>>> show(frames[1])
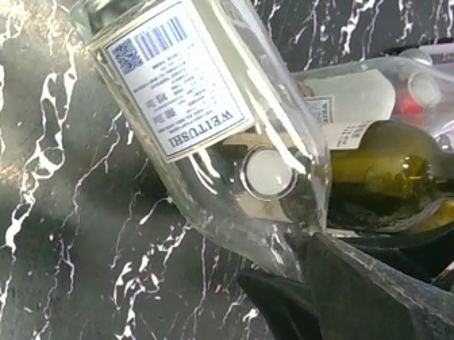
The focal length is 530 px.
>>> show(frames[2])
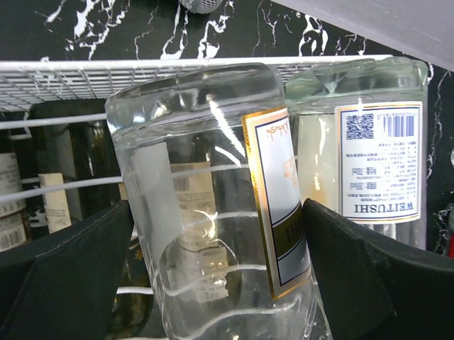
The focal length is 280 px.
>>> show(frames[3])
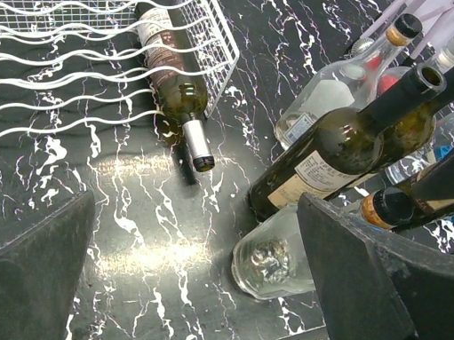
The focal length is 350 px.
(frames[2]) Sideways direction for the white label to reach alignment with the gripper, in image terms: left.
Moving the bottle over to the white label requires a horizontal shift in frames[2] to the right.
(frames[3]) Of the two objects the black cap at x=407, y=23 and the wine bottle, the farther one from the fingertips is the black cap.
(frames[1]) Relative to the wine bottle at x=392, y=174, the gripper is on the left.
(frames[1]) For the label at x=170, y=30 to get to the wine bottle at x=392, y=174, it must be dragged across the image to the right.
